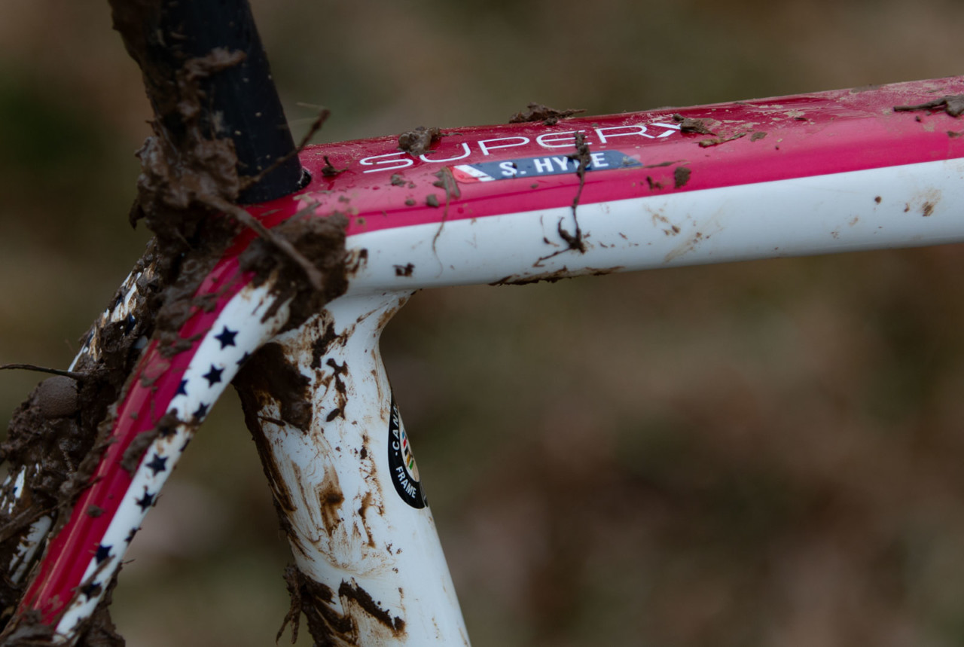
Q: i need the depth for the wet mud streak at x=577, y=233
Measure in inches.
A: That's 9.0 inches.
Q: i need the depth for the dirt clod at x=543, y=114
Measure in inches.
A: That's 10.9 inches.
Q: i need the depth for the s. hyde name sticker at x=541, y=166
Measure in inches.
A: That's 9.1 inches.
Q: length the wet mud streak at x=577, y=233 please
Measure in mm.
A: Roughly 28 millimeters at its longest.
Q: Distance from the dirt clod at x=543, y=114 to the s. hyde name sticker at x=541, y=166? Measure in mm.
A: Somewhere around 50 millimeters.
